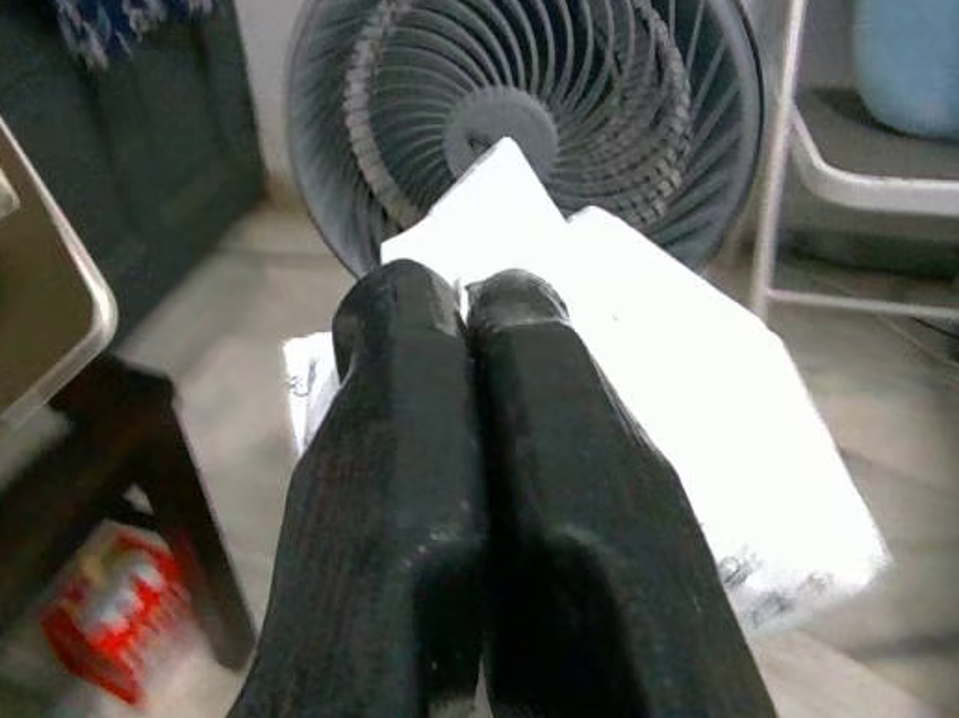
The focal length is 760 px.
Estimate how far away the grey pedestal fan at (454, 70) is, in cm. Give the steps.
Actual span ≈ 24.2 cm
Opposite edges: (288, 75), (758, 62)
Span in pixels = sqrt((758 - 288)^2 + (75 - 62)^2) = 470 px
Depth = focal length * actual span / span in pixels = 760 * 24.2 / 470 = 39.1 cm
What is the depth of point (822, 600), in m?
0.10
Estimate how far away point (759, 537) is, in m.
0.09
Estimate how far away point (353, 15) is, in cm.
40.4
